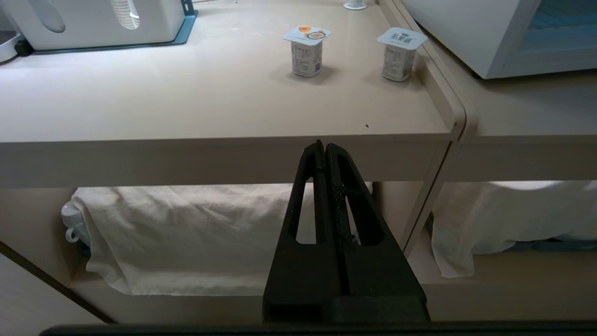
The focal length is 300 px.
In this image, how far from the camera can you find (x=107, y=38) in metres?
0.587

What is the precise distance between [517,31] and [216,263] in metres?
0.756

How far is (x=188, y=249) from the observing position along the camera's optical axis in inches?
30.04

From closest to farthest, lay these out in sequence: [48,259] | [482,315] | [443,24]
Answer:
[443,24]
[48,259]
[482,315]

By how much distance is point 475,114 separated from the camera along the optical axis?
1.249ft

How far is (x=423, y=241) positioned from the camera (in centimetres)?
82.9

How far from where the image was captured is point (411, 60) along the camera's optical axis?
1.525 feet

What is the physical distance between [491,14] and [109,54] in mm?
657

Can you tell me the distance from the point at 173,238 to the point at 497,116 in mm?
722

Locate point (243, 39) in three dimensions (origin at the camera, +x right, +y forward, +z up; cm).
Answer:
(-11.4, 61.1, 25.9)

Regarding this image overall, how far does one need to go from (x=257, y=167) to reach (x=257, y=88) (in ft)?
0.428

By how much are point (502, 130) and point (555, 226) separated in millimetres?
513

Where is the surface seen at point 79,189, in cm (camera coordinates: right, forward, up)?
(-54.5, 74.7, -5.1)

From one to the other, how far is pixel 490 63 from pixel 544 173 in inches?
7.15

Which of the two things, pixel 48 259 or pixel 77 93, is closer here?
pixel 77 93

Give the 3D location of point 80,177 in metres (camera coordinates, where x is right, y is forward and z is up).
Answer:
(-0.325, 0.446, -0.013)

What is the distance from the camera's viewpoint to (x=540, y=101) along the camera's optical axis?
0.438m

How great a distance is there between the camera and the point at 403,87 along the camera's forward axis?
46.8 cm

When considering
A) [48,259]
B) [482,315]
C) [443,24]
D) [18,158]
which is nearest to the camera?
[18,158]

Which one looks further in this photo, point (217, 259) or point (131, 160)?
point (217, 259)

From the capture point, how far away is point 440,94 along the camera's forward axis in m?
0.418

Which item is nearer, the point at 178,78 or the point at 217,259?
the point at 178,78

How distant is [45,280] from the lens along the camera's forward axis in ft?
2.308
